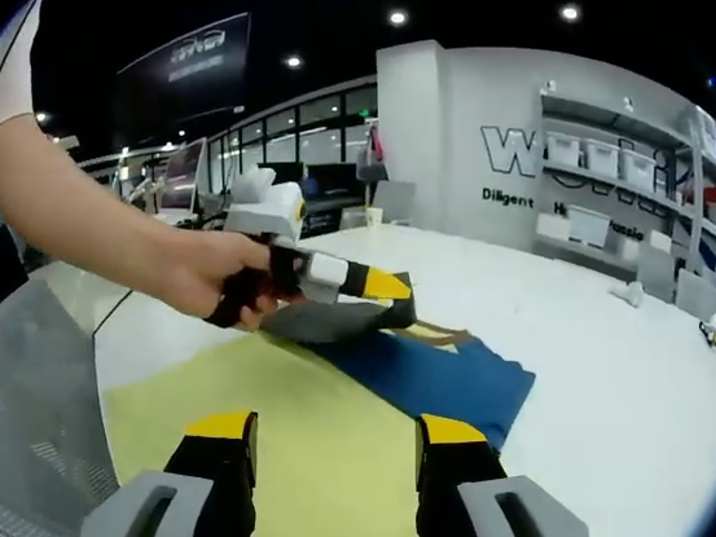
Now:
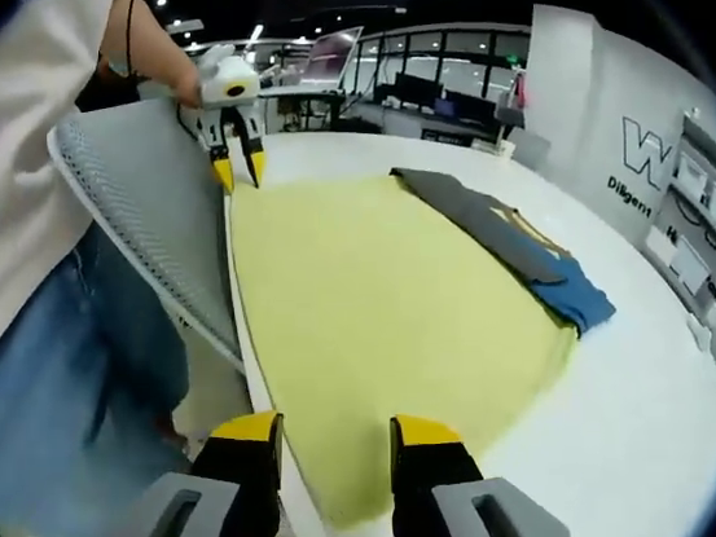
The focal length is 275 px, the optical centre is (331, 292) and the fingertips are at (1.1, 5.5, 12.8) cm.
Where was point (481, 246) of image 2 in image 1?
[376, 396]
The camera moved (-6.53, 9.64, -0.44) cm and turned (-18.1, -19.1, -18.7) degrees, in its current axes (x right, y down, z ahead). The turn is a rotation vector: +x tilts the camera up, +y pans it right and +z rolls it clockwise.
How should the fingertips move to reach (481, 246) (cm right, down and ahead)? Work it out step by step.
In image 1: (376, 396)
Lens distortion: too large to triangulate
Depth by eye ~ 27.8 cm
Right of the camera ~ 17.1 cm
Down from the camera ~ -5.2 cm
From the fingertips = (right, down, depth) - fingertips = (17.1, -5.2, 27.8) - (1.1, 5.5, 12.8) = (16.0, -10.7, 15.0) cm
Between the fingers? no
